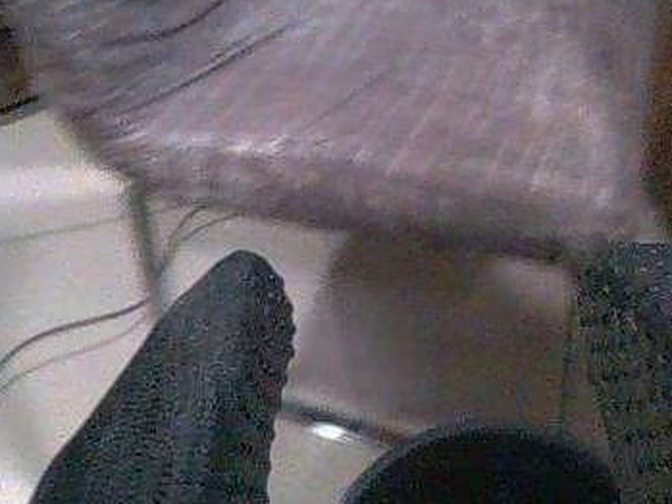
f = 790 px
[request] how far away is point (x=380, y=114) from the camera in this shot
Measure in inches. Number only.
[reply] 23.5
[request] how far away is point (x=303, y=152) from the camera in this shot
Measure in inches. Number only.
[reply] 22.9
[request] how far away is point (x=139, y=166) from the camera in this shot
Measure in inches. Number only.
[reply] 24.9
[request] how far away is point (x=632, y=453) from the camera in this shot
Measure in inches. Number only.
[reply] 3.3
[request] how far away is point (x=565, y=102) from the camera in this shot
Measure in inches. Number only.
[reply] 22.7
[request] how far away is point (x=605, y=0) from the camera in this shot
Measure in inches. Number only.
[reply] 25.9
